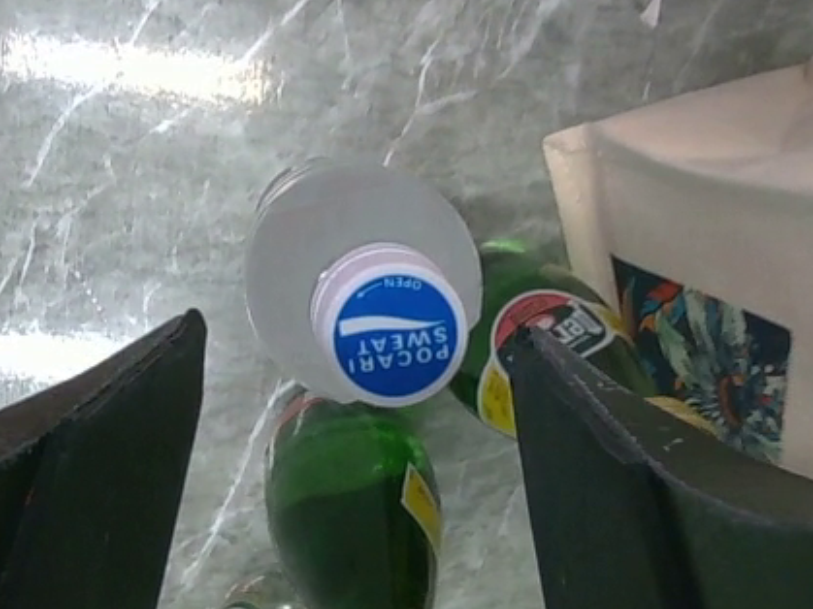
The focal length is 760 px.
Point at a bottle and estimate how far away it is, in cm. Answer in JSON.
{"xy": [361, 270], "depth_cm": 14.8}
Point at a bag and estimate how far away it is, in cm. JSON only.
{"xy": [792, 231], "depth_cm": 20.5}
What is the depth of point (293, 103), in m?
0.34
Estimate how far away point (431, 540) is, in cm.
25.0
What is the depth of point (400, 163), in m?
0.35
